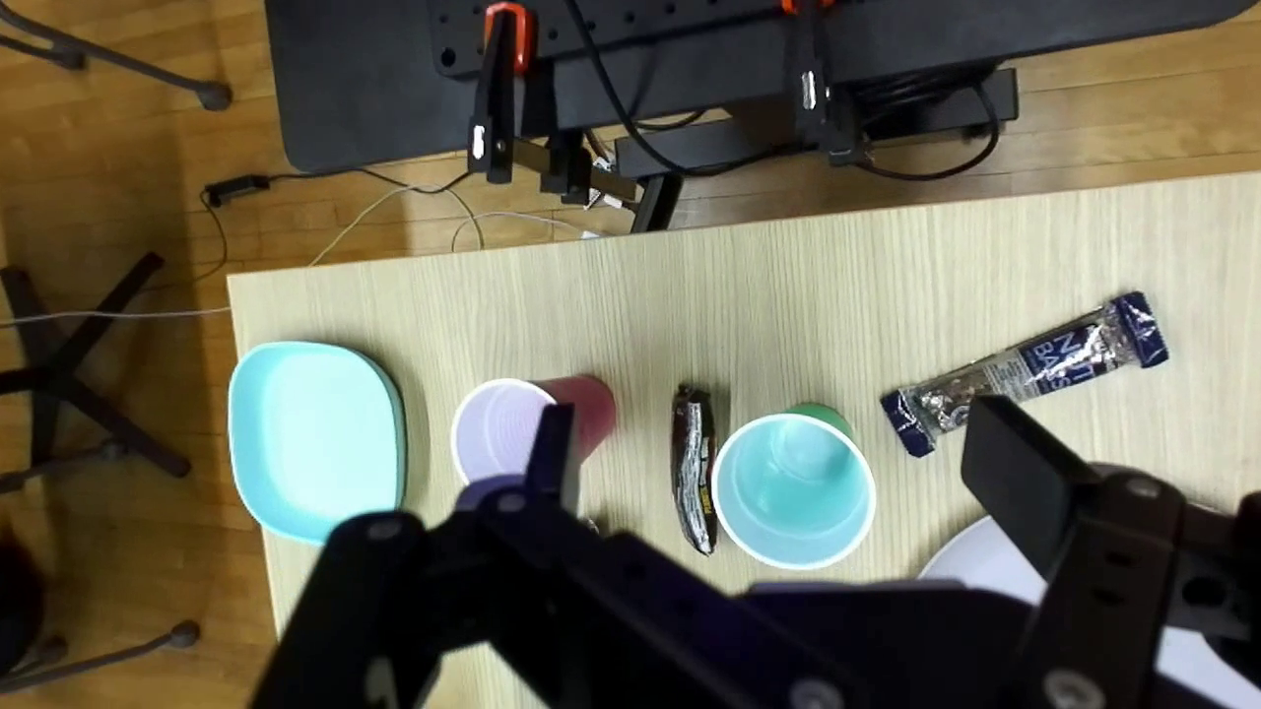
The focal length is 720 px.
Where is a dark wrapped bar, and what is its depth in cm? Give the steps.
Location: (692, 468)
Opposite edges: (693, 384), (695, 548)
Apparent size = √((695 − 693)² + (548 − 384)²) = 164 px
Physical size ≈ 12.3 cm
Depth = focal length × physical size / apparent size = 720 × 12.3 / 164 = 54.0 cm
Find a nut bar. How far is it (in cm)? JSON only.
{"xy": [1050, 363], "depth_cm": 46.1}
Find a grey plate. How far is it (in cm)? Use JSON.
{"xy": [989, 561], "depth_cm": 48.8}
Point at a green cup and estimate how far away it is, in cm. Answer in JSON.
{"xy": [794, 492], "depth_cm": 51.6}
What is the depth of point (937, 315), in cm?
49.2
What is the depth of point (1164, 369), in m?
0.453
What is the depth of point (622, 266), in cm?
55.7
